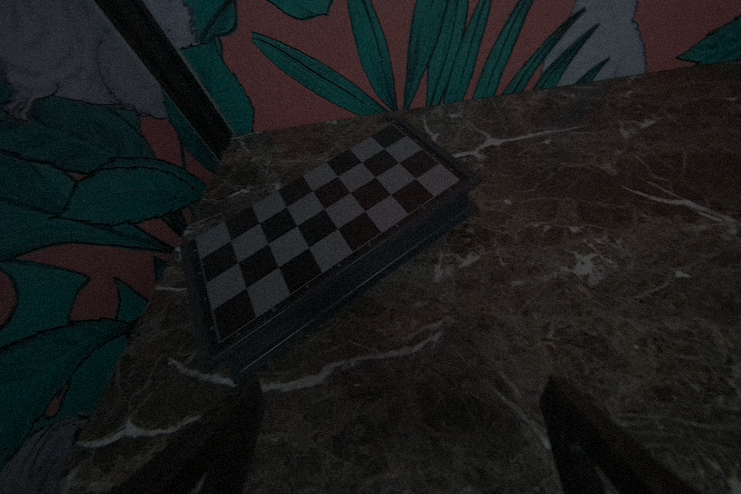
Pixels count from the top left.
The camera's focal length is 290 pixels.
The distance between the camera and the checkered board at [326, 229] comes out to 25.4 cm.
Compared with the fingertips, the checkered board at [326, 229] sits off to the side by 6.5 cm to the left.
